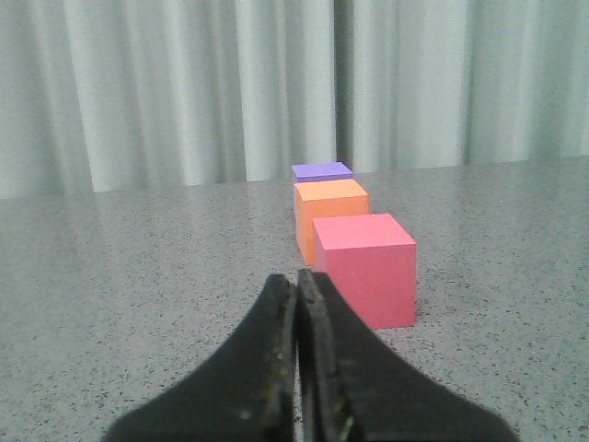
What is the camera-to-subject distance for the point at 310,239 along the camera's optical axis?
396 mm

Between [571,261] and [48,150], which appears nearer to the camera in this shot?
[571,261]

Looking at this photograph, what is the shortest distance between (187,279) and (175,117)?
366 mm

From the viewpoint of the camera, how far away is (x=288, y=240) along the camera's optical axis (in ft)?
1.518

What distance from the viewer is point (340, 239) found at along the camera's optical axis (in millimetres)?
299

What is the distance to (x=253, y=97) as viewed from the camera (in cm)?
68.0

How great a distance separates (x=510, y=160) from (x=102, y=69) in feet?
2.176

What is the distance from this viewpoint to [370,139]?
724 mm

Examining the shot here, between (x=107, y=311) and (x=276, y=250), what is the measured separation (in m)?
0.160

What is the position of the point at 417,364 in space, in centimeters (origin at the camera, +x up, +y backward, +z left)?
(-9.6, -26.7, -7.2)

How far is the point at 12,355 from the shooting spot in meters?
0.293

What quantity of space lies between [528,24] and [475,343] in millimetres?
606

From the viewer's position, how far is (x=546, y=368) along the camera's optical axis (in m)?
0.259

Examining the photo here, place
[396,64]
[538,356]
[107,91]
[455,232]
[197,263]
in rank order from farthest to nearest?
[396,64] > [107,91] > [455,232] > [197,263] > [538,356]

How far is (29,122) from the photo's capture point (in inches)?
26.57

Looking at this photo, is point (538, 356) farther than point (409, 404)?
Yes

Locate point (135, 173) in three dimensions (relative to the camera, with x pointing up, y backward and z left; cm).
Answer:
(4.2, -71.0, 25.0)

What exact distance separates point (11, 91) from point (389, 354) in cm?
73.5

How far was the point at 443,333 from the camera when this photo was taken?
296mm

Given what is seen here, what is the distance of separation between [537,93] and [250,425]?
2.704 feet

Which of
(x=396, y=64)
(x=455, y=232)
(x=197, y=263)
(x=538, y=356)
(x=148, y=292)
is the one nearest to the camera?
(x=538, y=356)

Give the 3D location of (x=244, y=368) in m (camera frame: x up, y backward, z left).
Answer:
(-0.027, -0.072, 0.008)

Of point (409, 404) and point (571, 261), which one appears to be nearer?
point (409, 404)
